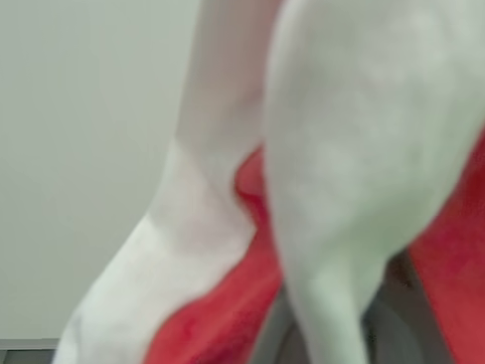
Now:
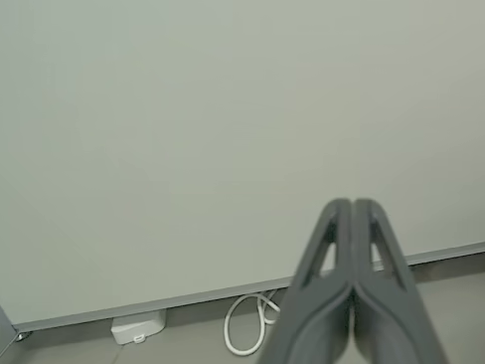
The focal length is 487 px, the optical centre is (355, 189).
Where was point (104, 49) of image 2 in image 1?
[0, 61]
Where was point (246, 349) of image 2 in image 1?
out of view
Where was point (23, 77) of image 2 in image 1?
out of view
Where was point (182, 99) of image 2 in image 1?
[75, 131]
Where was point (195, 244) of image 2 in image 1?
[56, 284]
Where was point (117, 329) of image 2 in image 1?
out of view
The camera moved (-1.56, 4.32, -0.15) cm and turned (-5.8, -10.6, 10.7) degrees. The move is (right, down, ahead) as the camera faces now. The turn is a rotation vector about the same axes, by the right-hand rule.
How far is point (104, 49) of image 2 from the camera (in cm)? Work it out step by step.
Match in image 1: (0, 61)
Lens distortion: too large to triangulate
Depth by eye ~ 67.8 cm
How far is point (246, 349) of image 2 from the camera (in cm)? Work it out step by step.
Match in image 1: out of view, so can't triangulate
Depth by eye ~ 83.2 cm
